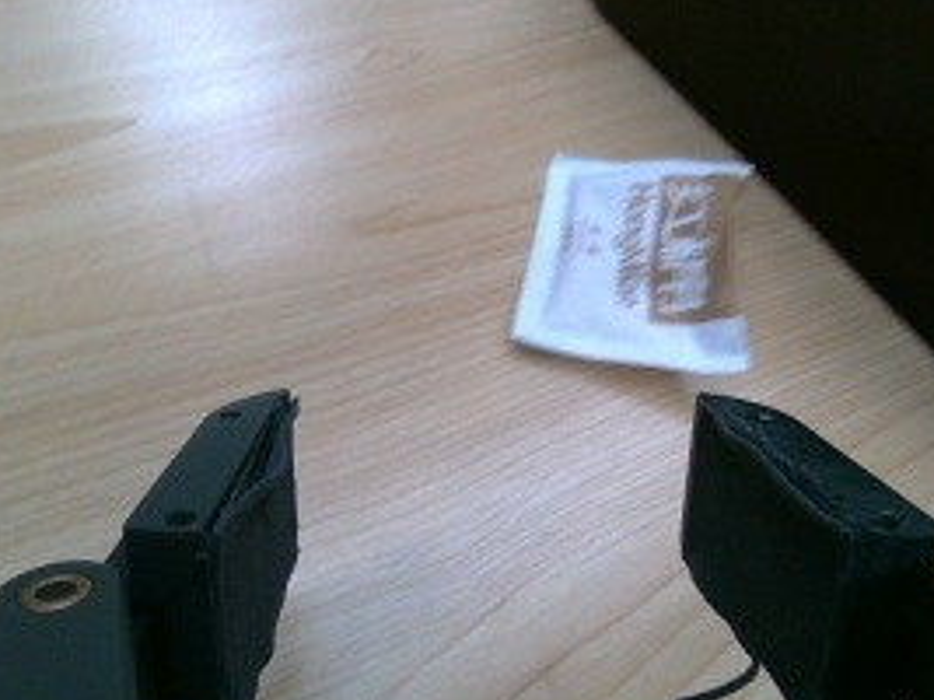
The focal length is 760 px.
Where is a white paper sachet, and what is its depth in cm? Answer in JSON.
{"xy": [624, 295], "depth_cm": 17.2}
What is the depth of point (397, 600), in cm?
13.5
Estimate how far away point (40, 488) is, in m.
0.137
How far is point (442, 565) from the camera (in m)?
0.139
